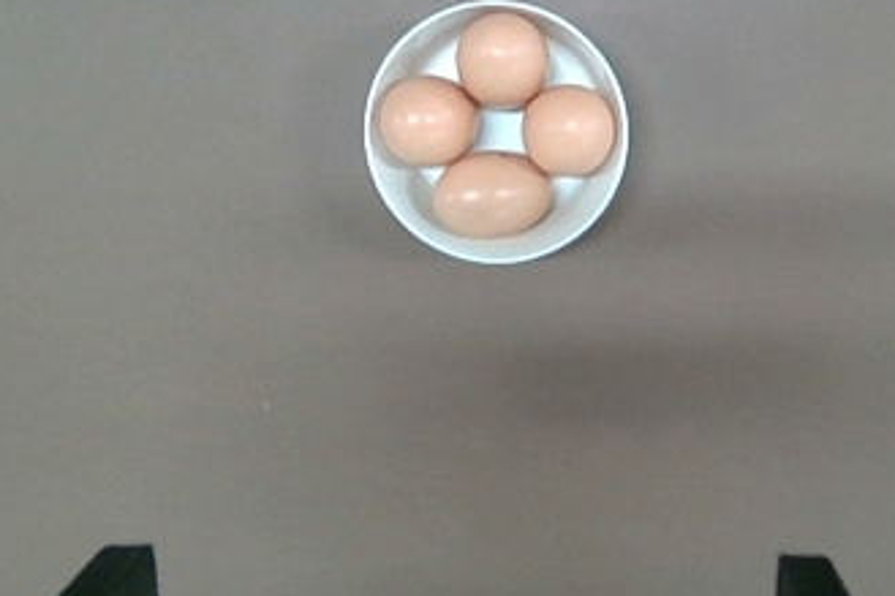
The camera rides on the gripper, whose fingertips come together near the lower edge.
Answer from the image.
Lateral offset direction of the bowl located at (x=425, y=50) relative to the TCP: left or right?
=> left
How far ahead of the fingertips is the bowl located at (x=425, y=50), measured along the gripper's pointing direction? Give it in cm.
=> about 34.1 centimetres
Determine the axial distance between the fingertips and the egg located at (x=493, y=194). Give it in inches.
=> about 12.8 inches
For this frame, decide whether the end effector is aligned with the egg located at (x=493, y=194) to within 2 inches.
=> yes
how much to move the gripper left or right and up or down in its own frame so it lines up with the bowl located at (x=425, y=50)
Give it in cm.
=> left by 4.2 centimetres, up by 8.7 centimetres
